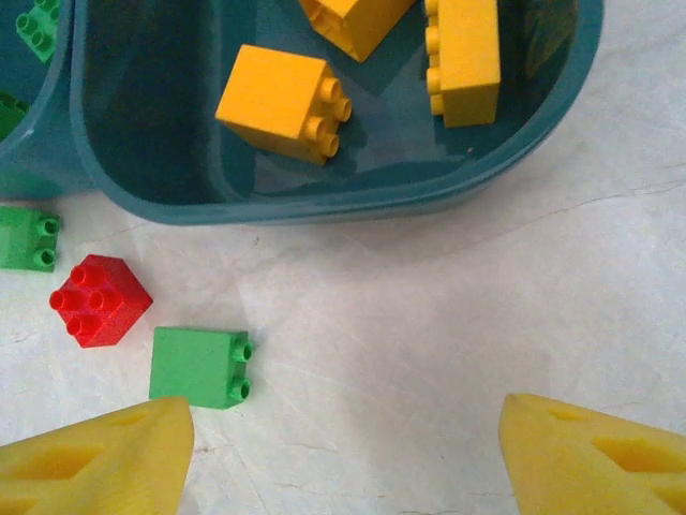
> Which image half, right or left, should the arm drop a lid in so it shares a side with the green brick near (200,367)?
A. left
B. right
A
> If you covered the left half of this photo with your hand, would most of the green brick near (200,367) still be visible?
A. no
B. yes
A
